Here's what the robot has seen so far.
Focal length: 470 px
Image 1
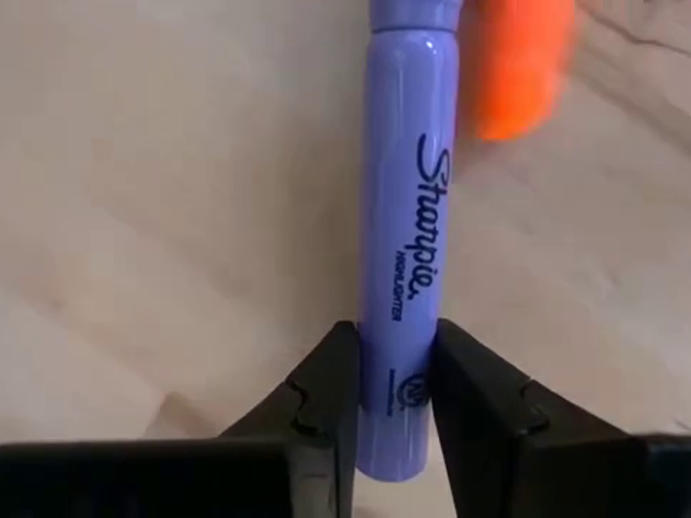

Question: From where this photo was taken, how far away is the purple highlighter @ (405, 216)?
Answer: 8.5cm

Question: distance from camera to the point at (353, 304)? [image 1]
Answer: 12.2cm

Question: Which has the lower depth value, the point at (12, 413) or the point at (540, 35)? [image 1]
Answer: the point at (540, 35)

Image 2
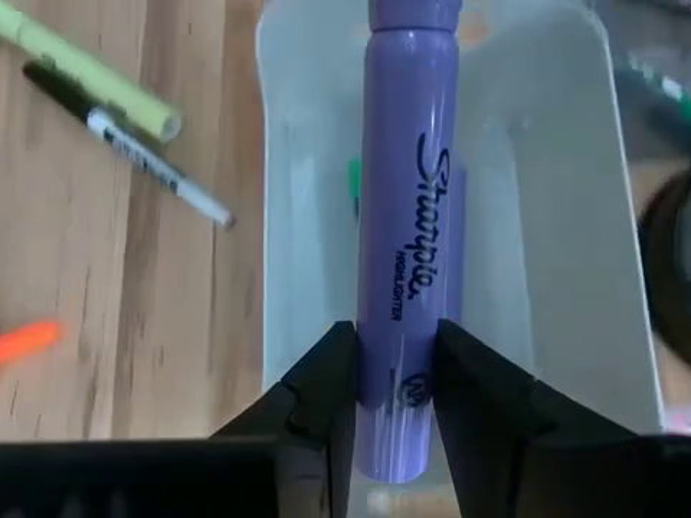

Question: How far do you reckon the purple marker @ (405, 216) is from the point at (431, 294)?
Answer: 1.7cm

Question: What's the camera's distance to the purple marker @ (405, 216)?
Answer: 8.5cm

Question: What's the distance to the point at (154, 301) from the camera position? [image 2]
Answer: 23.3cm

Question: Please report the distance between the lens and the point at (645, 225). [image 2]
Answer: 24.6cm

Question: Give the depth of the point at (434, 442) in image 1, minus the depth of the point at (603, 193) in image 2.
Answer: -4.6cm

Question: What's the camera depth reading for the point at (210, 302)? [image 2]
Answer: 23.4cm

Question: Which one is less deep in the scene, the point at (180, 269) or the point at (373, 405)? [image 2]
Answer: the point at (373, 405)

